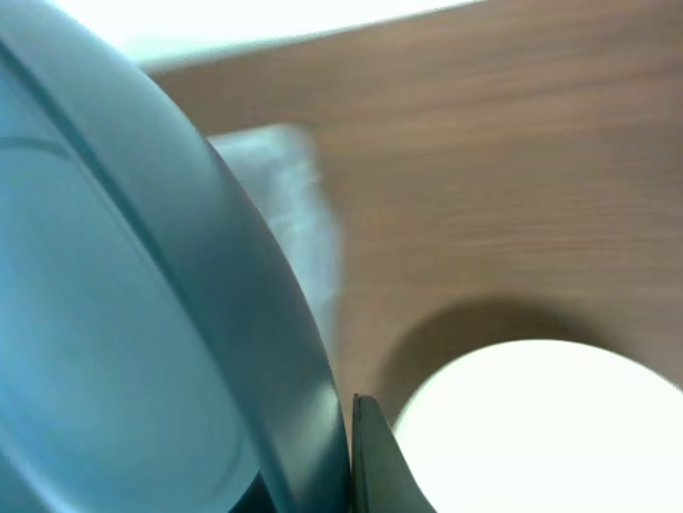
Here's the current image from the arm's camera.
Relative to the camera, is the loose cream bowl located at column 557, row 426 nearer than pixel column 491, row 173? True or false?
true
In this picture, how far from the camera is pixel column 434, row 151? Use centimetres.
41.9 cm
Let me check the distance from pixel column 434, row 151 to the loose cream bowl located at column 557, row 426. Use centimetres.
24.3 cm
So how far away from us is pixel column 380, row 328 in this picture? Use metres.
0.394 m
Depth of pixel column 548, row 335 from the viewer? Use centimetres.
35.5 cm
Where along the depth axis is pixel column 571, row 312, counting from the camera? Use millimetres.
354 mm
